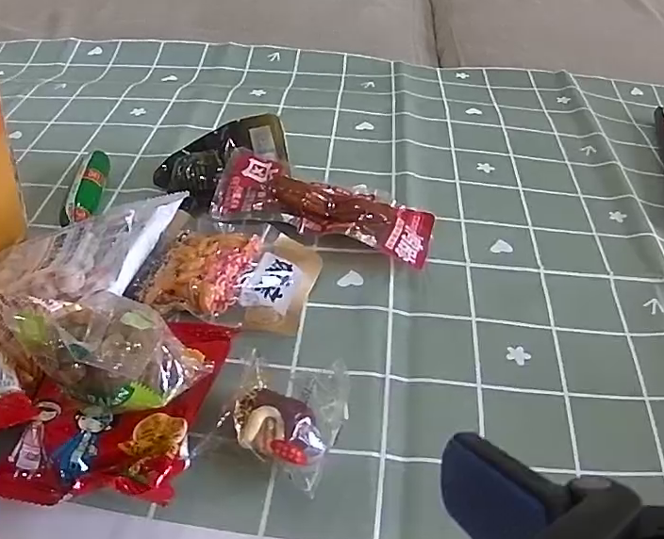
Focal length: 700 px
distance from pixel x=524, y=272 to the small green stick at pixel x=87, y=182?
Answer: about 283 mm
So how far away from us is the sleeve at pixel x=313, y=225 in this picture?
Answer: not found
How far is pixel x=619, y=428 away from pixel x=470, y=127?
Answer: about 311 mm
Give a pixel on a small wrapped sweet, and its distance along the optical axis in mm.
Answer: x=285, y=417, 291 mm
